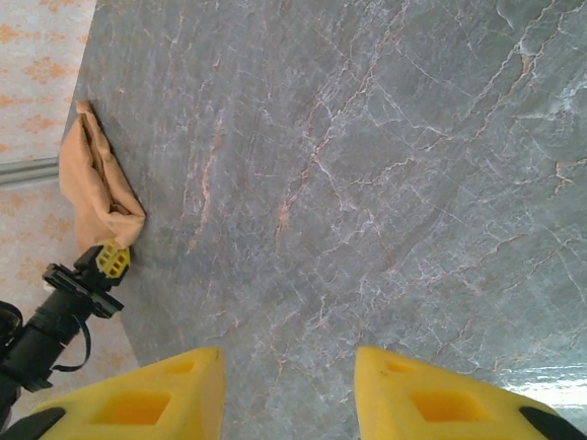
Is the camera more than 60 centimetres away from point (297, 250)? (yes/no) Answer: No.
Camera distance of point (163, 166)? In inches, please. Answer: 17.5 inches.
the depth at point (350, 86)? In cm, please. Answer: 24.4 centimetres.
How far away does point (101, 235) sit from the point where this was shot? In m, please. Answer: 0.544 metres.
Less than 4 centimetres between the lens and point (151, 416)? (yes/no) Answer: No.
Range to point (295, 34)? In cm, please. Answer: 26.4 centimetres.
